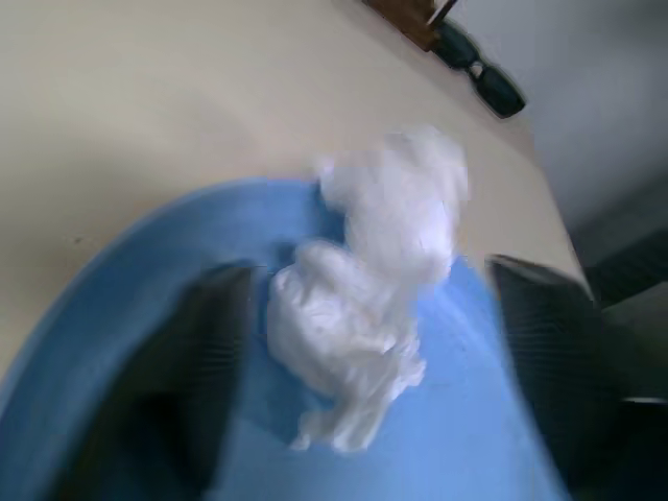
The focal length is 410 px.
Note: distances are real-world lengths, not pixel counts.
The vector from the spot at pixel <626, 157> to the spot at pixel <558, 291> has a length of 37.7 in.
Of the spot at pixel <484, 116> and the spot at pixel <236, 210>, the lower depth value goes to the spot at pixel <236, 210>.
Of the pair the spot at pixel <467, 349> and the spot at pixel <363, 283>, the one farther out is the spot at pixel <467, 349>.
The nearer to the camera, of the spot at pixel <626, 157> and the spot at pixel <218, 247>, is the spot at pixel <218, 247>.
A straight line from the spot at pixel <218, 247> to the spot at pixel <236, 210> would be 0.8 in long.
